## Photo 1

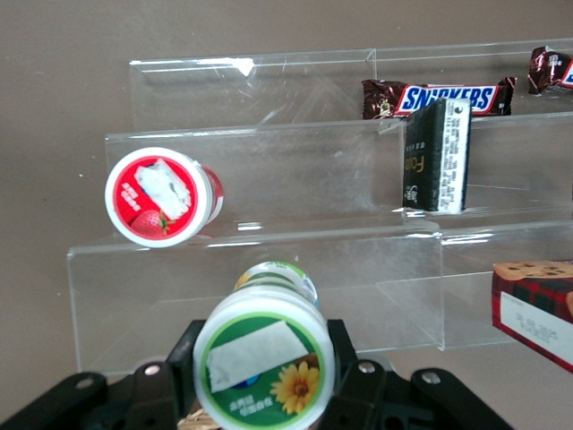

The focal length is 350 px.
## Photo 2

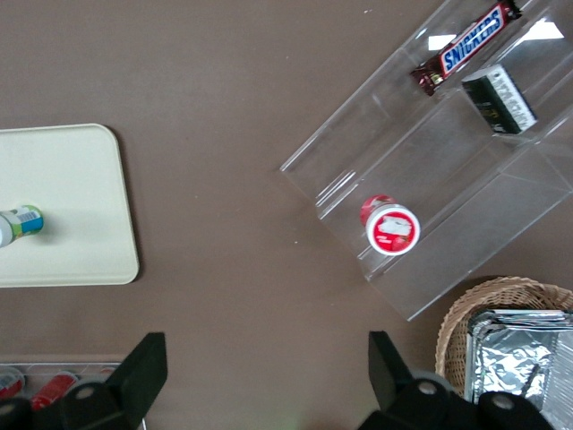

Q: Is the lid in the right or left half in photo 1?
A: left
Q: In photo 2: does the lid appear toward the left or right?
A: right
